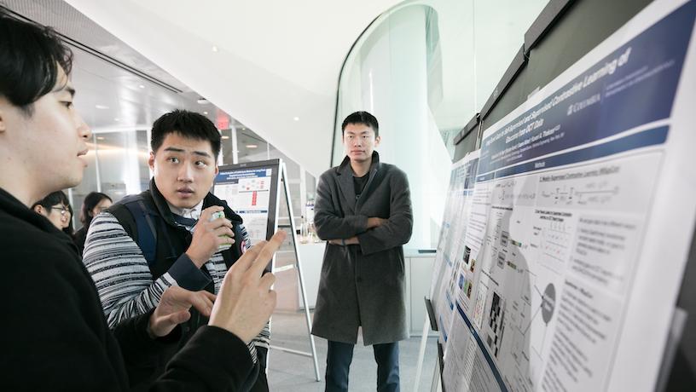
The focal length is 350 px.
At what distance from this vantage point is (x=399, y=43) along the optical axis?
3.68 m

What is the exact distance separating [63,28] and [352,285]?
18.1 ft

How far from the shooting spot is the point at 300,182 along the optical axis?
383 inches

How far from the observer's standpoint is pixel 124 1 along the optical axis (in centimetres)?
385

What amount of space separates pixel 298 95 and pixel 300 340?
371cm

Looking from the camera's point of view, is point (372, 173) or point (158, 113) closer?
point (372, 173)

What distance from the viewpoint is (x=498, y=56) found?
7.64ft

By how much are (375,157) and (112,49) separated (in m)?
5.40

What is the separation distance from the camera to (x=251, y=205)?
2627 millimetres

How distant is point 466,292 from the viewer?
85 cm

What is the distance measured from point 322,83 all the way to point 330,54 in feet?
2.70

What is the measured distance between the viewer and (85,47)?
5277 mm

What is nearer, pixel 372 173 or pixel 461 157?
pixel 461 157

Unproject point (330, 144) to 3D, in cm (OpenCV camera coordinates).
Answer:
(-31, -91, 613)

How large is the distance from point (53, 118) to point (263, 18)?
12.8ft

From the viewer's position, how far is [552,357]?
0.39 meters

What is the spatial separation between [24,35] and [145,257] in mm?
728

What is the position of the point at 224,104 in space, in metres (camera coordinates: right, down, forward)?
(-2.02, -1.50, 5.68)

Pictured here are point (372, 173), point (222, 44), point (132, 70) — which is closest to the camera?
point (372, 173)

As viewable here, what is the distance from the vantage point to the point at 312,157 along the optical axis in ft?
21.0

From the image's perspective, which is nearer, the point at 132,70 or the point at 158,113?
the point at 132,70

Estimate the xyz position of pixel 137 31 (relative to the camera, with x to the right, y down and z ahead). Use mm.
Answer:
(-2620, -2046, 4312)

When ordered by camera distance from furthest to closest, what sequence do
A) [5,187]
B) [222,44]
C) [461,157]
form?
[222,44] → [461,157] → [5,187]
